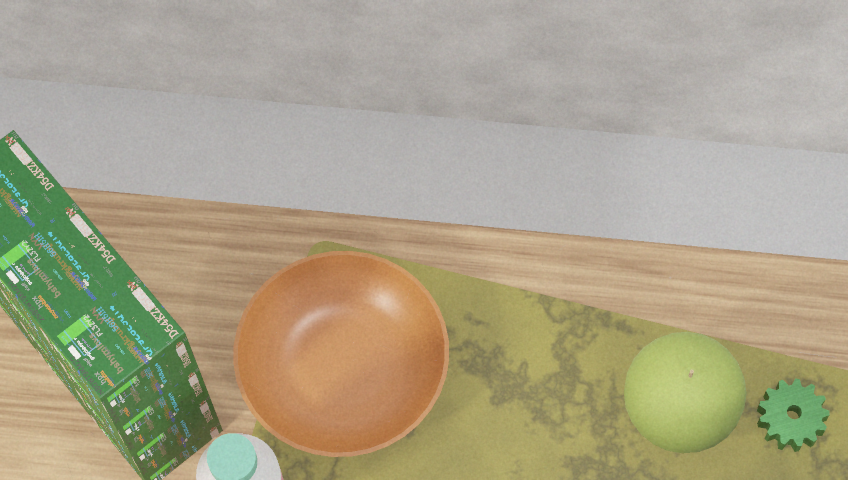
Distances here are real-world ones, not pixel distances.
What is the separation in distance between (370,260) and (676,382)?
228mm

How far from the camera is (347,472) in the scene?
1.459 m

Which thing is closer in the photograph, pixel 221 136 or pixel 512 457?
pixel 512 457

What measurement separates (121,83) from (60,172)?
0.364ft

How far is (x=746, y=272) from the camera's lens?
1505 millimetres

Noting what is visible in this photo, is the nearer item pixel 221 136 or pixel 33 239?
pixel 33 239

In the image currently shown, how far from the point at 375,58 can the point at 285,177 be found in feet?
0.567

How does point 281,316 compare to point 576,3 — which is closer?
point 281,316

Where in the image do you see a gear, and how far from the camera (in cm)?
[797, 404], 145.5 cm

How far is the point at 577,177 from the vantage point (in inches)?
85.89

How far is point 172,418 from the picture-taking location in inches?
54.18

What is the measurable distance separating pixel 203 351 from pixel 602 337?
0.274 meters

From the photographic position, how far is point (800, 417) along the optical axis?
1451mm

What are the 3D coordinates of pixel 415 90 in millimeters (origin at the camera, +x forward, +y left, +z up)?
(2154, 8, 148)

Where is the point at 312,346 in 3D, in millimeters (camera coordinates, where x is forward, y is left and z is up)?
(1486, 76, -73)

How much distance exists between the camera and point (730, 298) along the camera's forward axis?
1.498 m

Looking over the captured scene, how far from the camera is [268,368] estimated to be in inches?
58.05

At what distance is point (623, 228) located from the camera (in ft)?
7.091
